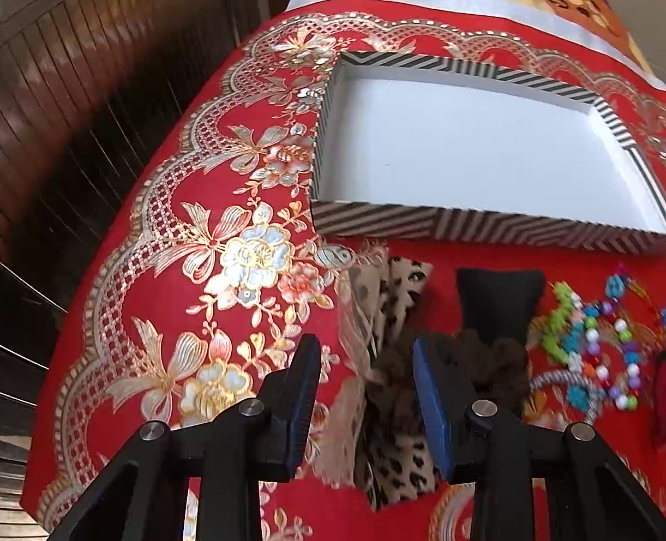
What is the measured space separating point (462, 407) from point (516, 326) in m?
0.100

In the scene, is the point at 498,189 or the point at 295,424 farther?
the point at 498,189

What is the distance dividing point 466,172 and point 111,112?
436 mm

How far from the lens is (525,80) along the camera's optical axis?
0.296 metres

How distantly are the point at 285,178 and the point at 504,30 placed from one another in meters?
0.395

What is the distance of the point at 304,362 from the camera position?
101mm

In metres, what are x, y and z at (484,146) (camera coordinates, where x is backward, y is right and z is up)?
(-0.269, 0.136, 0.113)

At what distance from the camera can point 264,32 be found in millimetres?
401

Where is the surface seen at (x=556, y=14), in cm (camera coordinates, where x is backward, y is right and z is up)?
(-33.2, 34.6, 41.6)

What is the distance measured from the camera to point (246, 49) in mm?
388

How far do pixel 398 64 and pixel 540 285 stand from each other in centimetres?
27.9

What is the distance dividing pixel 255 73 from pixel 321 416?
1.275ft

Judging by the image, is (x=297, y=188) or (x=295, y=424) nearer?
(x=295, y=424)

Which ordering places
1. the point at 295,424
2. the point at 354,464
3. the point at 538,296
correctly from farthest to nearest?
the point at 538,296 → the point at 354,464 → the point at 295,424

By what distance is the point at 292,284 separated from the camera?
216 mm

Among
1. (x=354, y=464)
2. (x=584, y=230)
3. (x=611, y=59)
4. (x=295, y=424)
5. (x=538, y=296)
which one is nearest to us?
(x=295, y=424)

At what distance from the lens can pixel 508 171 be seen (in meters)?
0.253

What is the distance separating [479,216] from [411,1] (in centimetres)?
41.0

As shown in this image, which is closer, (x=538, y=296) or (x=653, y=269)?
(x=538, y=296)

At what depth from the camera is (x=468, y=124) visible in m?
0.286

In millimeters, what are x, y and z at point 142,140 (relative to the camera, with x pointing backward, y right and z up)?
(-417, -287, 189)

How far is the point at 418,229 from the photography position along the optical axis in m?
0.210

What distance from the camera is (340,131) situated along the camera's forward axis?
28.3 centimetres
